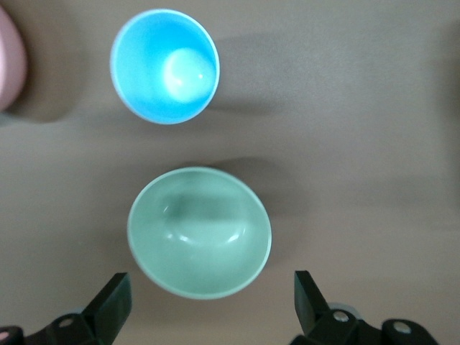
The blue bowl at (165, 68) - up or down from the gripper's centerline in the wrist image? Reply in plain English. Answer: Per the wrist feed, pointing the jaws at the blue bowl at (165, 68) needs a move up.
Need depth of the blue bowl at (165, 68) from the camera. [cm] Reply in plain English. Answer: The camera is separated from the blue bowl at (165, 68) by 27.6 centimetres.
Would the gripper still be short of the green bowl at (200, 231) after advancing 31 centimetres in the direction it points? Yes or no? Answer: no
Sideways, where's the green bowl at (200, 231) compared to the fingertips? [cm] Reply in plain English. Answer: The lateral move that lines the hand up with the green bowl at (200, 231) is 2.4 centimetres to the left.
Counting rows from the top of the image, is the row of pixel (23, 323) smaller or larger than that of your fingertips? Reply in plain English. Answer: The row number is larger for pixel (23, 323).
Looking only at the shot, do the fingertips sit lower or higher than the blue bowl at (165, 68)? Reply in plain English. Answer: The fingertips are lower in the shot.
